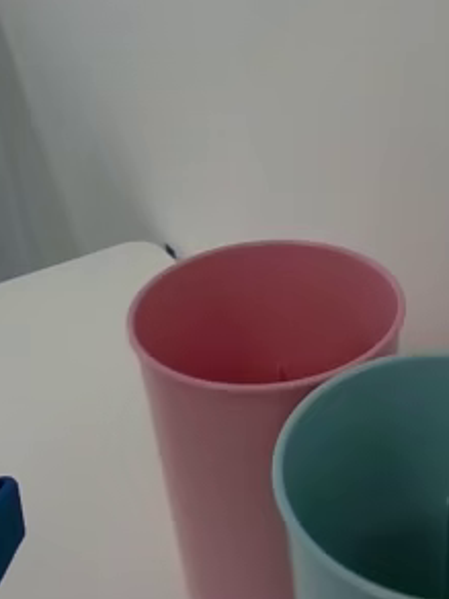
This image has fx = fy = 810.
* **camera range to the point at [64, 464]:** 71.0 centimetres
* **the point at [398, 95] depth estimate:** 59.5 centimetres
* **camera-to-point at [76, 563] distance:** 61.5 centimetres
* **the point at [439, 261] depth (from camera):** 61.9 centimetres
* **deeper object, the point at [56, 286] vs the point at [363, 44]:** The point at [56, 286]
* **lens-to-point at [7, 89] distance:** 149.0 centimetres
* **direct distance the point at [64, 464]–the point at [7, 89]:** 97.2 centimetres
